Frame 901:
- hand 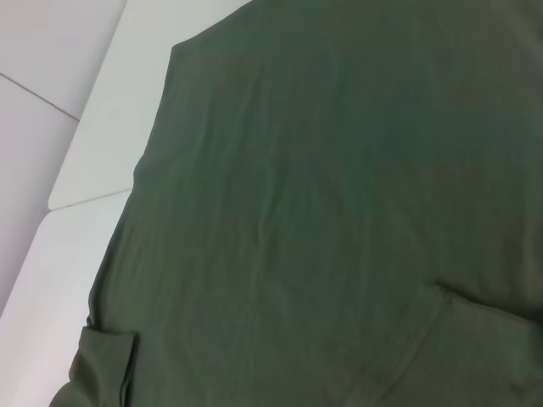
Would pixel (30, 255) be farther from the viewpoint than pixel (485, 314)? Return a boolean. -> True
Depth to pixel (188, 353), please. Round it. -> About 0.45 m
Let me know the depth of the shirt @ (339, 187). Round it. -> About 0.41 m
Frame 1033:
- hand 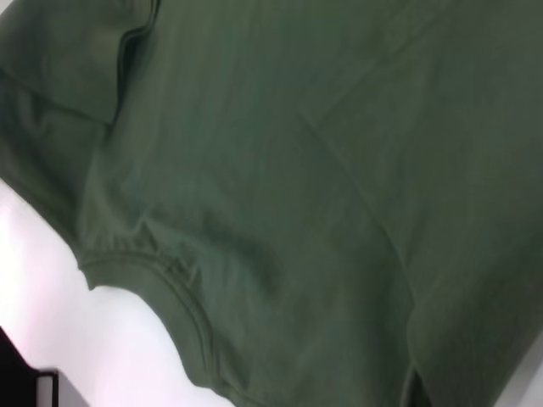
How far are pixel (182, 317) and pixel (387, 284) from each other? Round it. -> About 0.14 m
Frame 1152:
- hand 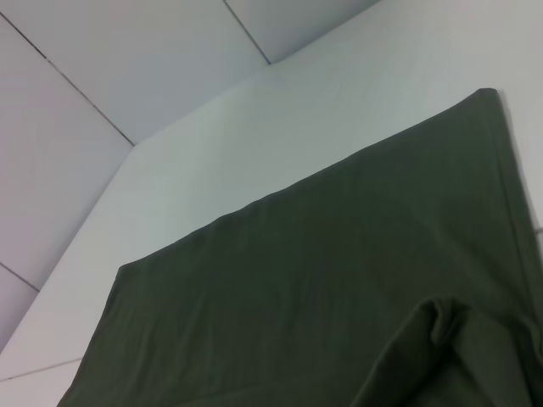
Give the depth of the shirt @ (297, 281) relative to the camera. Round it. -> About 0.46 m
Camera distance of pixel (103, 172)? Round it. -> About 1.05 m
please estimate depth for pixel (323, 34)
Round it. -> About 0.87 m
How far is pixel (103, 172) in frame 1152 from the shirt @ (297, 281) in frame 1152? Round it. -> About 0.70 m
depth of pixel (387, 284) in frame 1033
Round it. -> About 0.25 m
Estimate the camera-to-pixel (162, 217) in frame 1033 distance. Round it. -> About 0.36 m
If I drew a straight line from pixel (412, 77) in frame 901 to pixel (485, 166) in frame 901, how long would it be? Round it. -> About 0.11 m
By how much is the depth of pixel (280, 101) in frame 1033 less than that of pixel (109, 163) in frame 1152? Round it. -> 0.75 m
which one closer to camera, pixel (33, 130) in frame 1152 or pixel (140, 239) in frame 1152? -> Pixel (140, 239) in frame 1152
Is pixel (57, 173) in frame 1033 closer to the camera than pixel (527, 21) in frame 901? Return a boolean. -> False
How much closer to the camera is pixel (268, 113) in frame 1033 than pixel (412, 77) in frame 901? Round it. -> 0.10 m
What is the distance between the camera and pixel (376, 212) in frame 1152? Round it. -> About 0.46 m
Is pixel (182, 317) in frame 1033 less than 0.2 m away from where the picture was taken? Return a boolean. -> False
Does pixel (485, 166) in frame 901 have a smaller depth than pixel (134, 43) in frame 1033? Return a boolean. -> True
